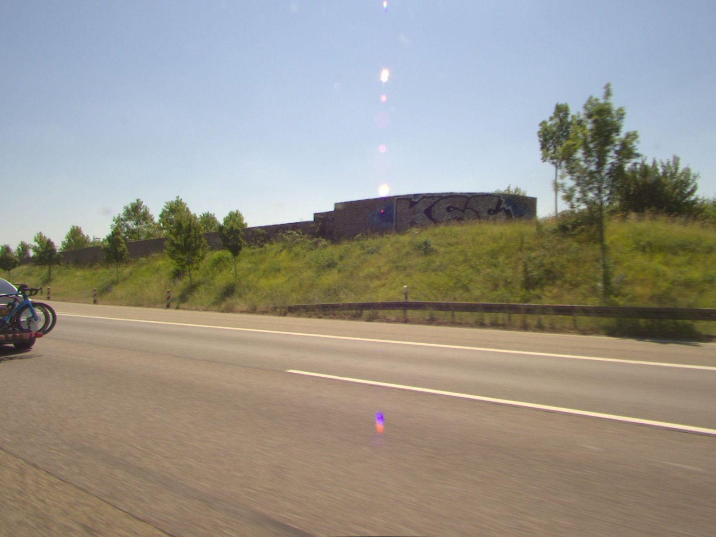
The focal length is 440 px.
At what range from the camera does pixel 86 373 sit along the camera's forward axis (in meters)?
7.26

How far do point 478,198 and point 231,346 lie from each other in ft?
66.1

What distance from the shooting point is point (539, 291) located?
1685cm

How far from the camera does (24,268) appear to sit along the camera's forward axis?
77.8 m

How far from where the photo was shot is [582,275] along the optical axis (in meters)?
16.7

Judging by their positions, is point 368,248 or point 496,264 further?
point 368,248

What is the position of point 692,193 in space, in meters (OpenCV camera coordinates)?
(17.62, -3.82, 22.41)

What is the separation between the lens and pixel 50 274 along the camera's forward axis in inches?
2282

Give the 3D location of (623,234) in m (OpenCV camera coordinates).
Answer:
(11.31, -1.41, 18.28)

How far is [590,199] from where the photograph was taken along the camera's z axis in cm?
1553

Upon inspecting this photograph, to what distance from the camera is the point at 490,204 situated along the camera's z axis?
26.8 m

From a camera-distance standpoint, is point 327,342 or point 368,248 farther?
point 368,248

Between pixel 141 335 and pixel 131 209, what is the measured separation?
2456 inches

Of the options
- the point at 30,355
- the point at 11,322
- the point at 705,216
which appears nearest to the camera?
the point at 11,322

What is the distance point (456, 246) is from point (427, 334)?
408 inches

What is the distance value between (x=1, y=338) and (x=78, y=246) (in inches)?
2782

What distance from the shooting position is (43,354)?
9.22 m

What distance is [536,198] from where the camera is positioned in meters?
28.5

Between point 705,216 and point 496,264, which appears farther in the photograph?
point 705,216

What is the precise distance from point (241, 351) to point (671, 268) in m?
15.2

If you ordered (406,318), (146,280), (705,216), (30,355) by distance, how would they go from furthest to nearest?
(146,280)
(705,216)
(406,318)
(30,355)

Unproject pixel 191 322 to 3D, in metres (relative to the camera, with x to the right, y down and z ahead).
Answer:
(-6.01, 1.90, 16.16)

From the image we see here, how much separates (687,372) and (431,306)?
8.97 metres
